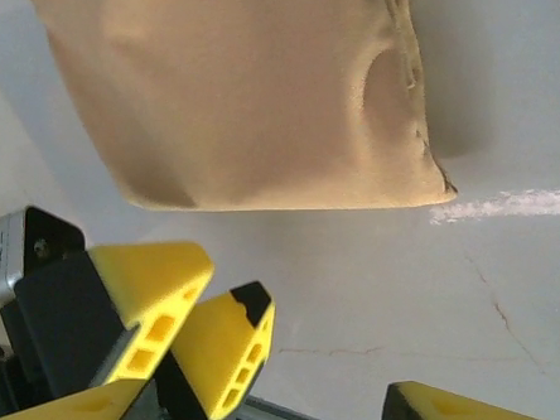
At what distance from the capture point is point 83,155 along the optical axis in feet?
1.237

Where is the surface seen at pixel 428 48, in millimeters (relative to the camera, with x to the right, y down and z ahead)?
(49, -53, 166)

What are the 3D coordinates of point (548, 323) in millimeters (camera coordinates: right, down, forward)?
(103, 44, 192)

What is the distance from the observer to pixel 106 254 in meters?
0.167

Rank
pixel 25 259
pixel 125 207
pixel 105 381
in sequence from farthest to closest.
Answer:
pixel 125 207
pixel 25 259
pixel 105 381

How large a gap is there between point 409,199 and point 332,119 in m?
0.038

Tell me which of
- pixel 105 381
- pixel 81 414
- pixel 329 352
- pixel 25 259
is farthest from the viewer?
pixel 329 352

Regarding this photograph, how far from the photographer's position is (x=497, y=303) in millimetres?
202

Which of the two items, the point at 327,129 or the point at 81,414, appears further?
the point at 327,129

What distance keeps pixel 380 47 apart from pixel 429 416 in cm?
11.7

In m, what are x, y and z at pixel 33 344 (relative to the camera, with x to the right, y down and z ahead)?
(-0.086, 0.047, 0.168)

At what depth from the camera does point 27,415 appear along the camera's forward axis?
0.238 ft

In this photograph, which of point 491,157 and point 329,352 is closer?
point 491,157

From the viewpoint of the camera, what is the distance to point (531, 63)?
0.490 ft

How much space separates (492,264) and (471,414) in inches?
5.11

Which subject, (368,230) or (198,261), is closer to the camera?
(198,261)

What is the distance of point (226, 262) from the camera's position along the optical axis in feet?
1.060

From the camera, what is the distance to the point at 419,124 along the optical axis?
0.160m

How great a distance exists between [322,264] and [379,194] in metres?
0.095

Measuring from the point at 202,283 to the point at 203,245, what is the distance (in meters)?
0.158

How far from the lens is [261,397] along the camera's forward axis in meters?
0.403

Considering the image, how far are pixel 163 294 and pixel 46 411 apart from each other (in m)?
0.087

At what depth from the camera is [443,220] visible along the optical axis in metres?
0.198
